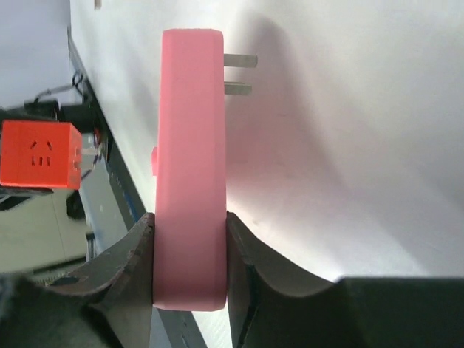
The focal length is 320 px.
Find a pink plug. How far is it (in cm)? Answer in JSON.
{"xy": [191, 148], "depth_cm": 13.0}
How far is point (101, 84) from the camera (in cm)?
55.6
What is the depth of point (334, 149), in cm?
15.4
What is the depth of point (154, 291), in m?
0.120
